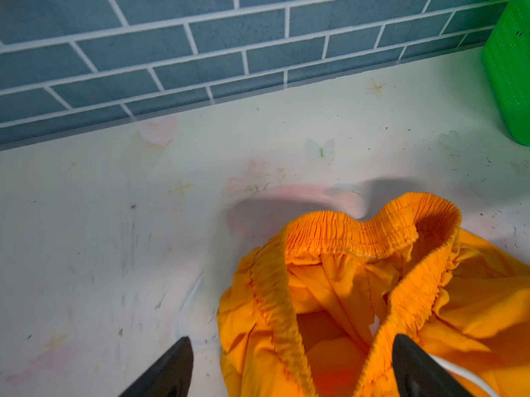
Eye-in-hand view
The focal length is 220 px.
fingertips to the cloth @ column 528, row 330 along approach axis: 6.5 centimetres.
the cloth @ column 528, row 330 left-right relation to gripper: Right.
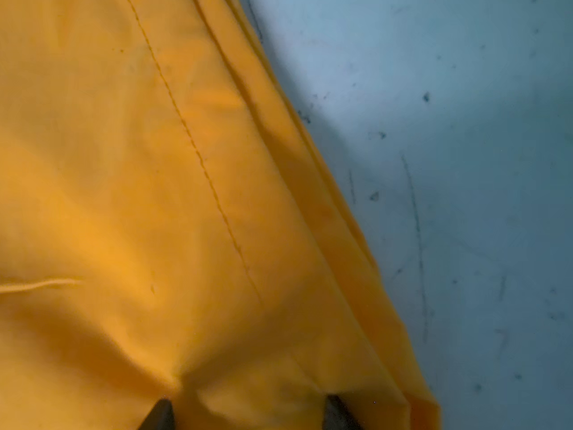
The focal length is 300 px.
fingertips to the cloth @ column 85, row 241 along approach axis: 3.1 centimetres.
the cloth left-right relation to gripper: Left.
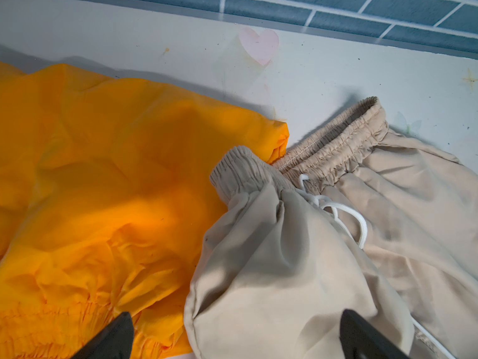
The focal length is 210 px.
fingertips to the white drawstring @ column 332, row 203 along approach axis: 12.8 centimetres.
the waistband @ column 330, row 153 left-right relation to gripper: Right.
